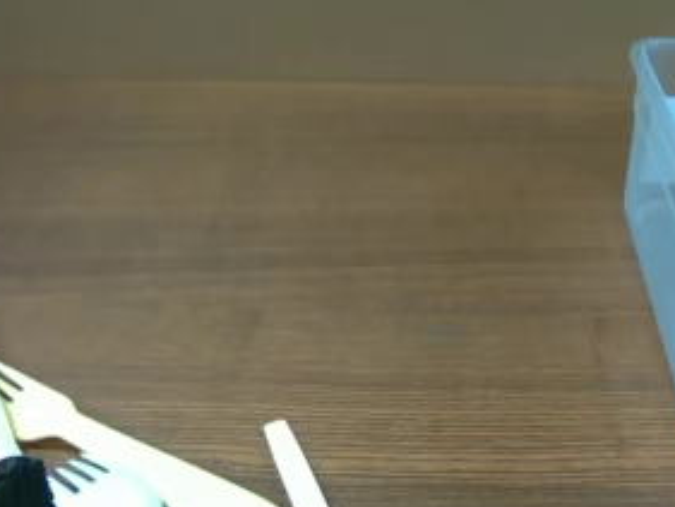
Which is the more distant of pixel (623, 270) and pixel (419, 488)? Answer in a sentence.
For pixel (623, 270) versus pixel (419, 488), the deeper object is pixel (623, 270).
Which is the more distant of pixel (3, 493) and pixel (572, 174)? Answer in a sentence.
For pixel (3, 493) versus pixel (572, 174), the deeper object is pixel (572, 174).
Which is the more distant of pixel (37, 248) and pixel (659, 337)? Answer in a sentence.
For pixel (37, 248) versus pixel (659, 337), the deeper object is pixel (37, 248).
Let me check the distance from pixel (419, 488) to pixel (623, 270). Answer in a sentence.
The Euclidean distance from pixel (419, 488) to pixel (623, 270) measures 17.8 cm.
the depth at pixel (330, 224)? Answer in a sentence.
The picture puts pixel (330, 224) at a depth of 45.1 cm.
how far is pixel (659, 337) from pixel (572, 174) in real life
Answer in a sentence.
The distance separating pixel (572, 174) and pixel (659, 337) is roughly 15.7 cm.
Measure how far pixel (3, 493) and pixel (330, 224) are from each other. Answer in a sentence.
The segment joining pixel (3, 493) and pixel (330, 224) has a length of 36.4 cm.
